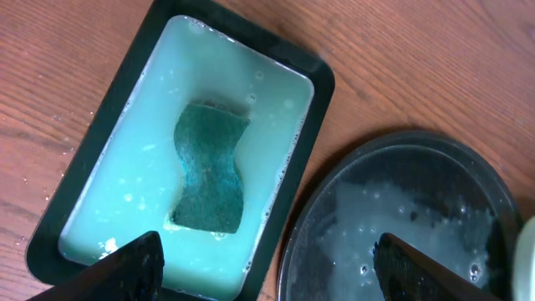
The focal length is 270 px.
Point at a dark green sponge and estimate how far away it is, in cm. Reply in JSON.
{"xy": [211, 128], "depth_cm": 25.1}
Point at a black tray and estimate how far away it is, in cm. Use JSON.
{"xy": [53, 270], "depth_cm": 21.7}
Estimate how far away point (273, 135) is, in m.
0.296
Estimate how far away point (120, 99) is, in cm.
25.4
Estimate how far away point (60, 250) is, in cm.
23.4
